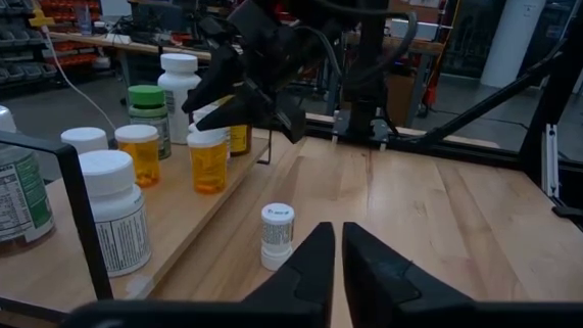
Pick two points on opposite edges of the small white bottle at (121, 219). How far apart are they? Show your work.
Actual size ≈ 10.1 cm
Endpoints: (104, 150), (134, 270)
Size in the image = sqrt((134 - 104)^2 + (270 - 150)^2) = 124 px
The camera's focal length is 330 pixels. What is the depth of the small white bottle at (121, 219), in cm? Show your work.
Depth = focal length * actual size / size in the image = 330 * 10.1 / 124 = 26.9 cm
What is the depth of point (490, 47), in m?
4.51
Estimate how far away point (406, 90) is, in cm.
257.5
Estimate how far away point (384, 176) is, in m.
0.61
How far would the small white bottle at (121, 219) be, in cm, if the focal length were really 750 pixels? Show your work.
Depth = focal length * actual size / size in the image = 750 * 10.1 / 124 = 61.1 cm
